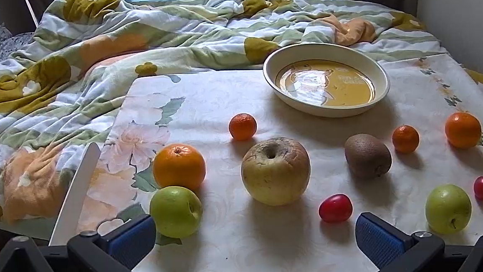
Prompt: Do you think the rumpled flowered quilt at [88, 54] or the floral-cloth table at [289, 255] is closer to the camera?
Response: the floral-cloth table

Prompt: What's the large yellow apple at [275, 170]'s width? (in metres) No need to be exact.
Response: approx. 0.07 metres

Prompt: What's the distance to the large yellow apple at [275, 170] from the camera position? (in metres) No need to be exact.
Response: approx. 0.29 metres

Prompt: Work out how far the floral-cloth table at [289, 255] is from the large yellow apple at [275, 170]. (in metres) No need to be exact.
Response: approx. 0.08 metres

